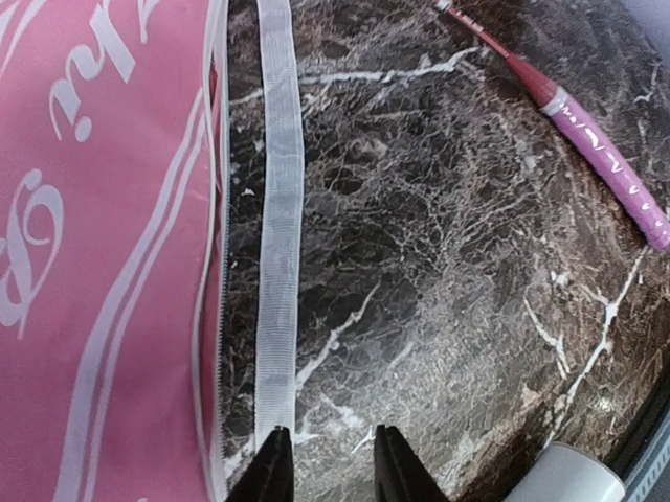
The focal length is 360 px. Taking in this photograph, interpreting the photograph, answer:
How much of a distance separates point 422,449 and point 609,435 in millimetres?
185

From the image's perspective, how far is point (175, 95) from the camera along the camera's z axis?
0.482 feet

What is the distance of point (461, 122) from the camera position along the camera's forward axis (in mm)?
200

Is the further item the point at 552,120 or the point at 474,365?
the point at 552,120

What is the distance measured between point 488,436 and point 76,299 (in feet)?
0.74

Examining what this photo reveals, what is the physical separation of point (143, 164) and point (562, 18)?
38.5 centimetres

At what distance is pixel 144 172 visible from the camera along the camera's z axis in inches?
5.70

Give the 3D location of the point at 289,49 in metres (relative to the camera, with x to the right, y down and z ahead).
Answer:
(-0.021, -0.117, 0.184)

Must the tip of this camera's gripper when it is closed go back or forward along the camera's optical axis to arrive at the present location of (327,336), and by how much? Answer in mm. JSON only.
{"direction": "forward", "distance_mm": 77}

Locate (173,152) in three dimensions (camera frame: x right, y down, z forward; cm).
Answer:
(-6.9, -4.5, 14.8)

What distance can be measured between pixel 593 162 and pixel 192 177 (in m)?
0.27

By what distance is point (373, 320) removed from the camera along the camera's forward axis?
0.17m

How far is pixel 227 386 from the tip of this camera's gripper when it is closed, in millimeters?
81

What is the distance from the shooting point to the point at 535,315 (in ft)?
0.64

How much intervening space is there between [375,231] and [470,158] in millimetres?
79

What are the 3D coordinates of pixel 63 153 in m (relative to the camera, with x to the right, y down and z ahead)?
(-0.126, -0.048, 0.136)

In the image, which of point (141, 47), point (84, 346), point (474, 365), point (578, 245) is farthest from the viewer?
point (578, 245)

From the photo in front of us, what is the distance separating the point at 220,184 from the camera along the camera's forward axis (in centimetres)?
16.0

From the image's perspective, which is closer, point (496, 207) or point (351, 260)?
point (351, 260)

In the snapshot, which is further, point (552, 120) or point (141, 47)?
point (552, 120)

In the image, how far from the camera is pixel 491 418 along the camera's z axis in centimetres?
18.1

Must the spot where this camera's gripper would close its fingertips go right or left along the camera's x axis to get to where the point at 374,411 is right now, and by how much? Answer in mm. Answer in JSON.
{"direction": "right", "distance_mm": 22}

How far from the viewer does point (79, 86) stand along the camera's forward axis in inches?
5.38

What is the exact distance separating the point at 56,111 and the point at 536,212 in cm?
28.3

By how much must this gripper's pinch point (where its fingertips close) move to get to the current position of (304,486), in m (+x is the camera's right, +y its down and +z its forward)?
(-0.014, 0.066, 0.065)

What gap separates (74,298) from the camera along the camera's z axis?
12.4cm

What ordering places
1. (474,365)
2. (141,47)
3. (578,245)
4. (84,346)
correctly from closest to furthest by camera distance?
(84,346), (141,47), (474,365), (578,245)
